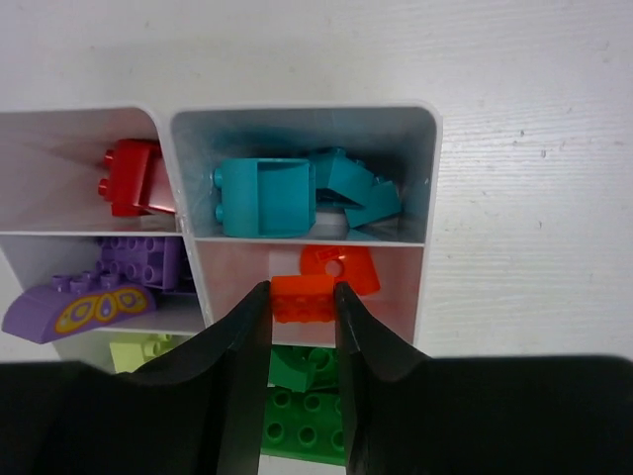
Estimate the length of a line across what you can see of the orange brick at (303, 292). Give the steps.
True size ≈ 1.7 cm
Endpoints: (303, 275), (303, 322)
Size in pixels = 322 - 275 = 47 px
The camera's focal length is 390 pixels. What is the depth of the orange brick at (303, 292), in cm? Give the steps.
Depth = focal length × true size / size in pixels = 390 × 1.7 / 47 = 14.1 cm
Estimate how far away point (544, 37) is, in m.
0.24
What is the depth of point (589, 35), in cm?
23.4
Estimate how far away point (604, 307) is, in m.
0.25
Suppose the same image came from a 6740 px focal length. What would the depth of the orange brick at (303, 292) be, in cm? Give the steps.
Depth = focal length × true size / size in pixels = 6740 × 1.7 / 47 = 243.8 cm
